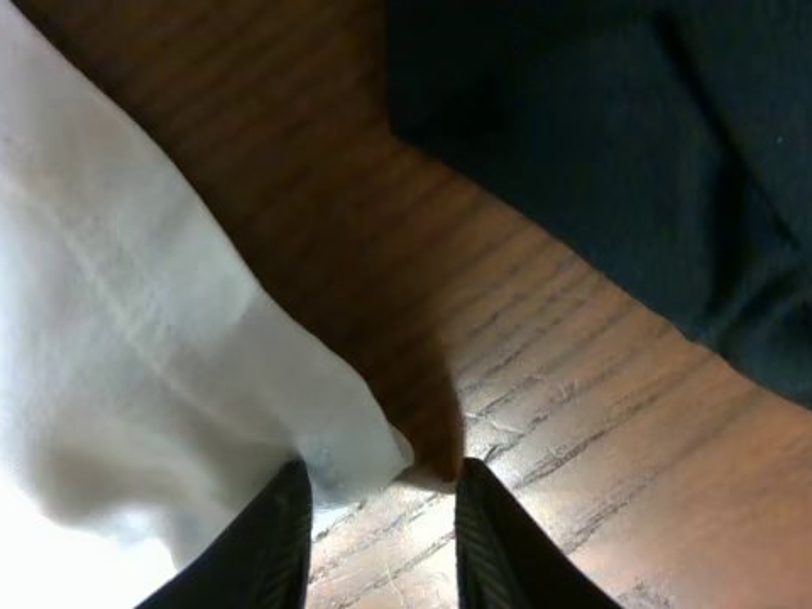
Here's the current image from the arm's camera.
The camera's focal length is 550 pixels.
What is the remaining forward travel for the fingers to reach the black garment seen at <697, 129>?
0.5 in
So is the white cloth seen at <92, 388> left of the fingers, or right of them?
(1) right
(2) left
2
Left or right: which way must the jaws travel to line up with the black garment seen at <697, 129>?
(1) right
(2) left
1
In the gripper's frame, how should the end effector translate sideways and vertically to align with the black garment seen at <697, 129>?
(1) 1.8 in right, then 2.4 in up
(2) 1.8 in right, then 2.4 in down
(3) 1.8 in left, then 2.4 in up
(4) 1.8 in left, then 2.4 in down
1
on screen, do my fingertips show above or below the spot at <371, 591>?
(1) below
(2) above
2
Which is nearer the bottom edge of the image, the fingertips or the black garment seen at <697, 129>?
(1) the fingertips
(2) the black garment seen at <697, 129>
1
